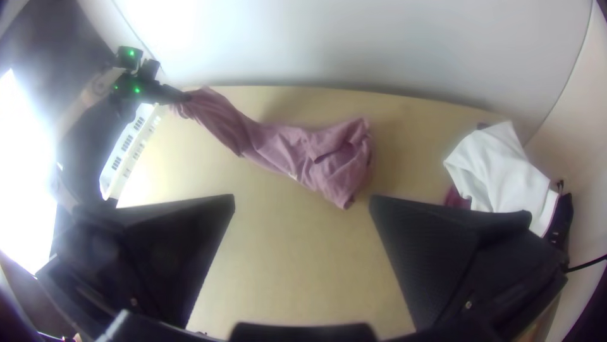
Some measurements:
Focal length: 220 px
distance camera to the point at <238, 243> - 0.428 m.
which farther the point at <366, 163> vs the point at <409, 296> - The point at <366, 163>.
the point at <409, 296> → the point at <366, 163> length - 0.371 m.
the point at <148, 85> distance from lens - 0.381 m.
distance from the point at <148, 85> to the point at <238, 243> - 0.407 m.
